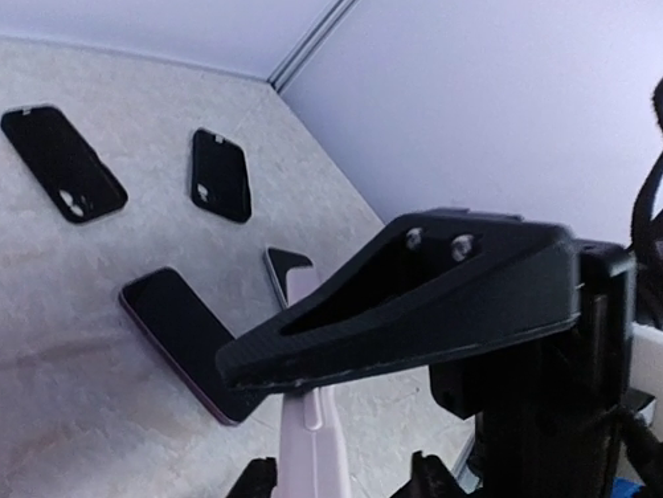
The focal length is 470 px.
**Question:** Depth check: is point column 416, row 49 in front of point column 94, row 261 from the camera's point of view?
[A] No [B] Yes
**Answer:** [A]

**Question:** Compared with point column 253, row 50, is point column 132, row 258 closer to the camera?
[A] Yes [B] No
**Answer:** [A]

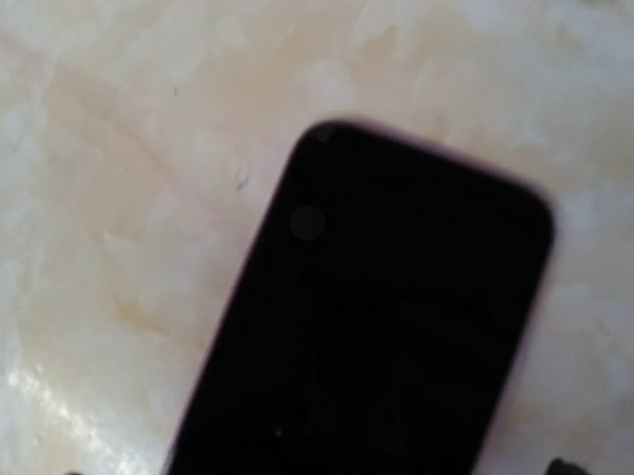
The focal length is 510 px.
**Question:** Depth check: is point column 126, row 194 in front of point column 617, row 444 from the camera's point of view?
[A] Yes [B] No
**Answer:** [B]

